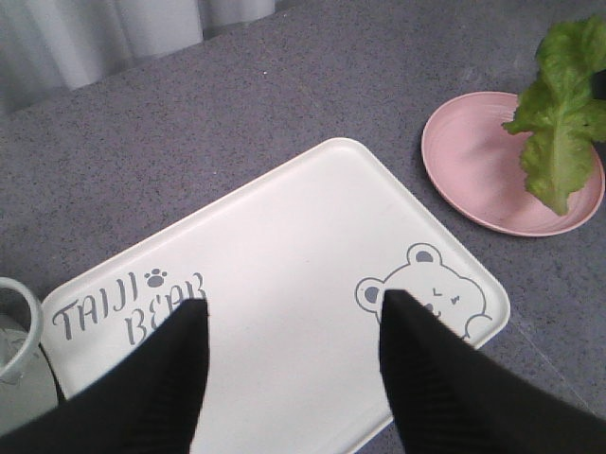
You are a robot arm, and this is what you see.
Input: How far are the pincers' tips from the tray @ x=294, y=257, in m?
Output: ~0.343 m
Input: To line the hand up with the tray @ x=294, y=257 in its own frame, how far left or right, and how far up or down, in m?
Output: right 0.007 m, then down 0.144 m
